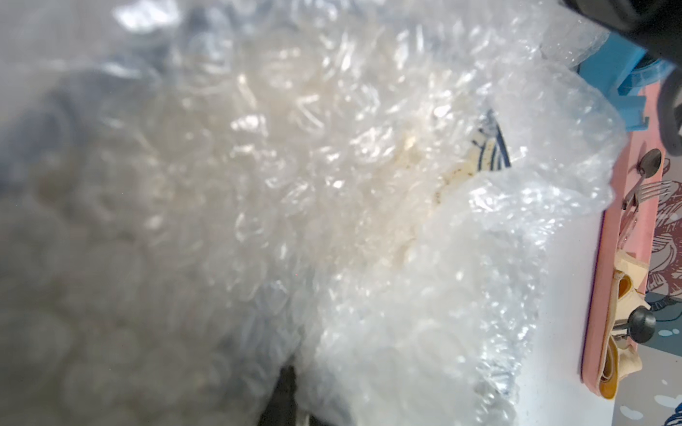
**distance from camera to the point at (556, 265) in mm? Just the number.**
317

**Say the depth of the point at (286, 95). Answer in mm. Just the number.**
77

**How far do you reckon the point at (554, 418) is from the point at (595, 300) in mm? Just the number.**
134

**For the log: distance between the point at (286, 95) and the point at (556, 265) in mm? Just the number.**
320

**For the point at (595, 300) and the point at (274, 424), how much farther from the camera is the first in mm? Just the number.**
339

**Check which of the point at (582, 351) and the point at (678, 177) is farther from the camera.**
point at (678, 177)

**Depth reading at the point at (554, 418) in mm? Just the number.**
358

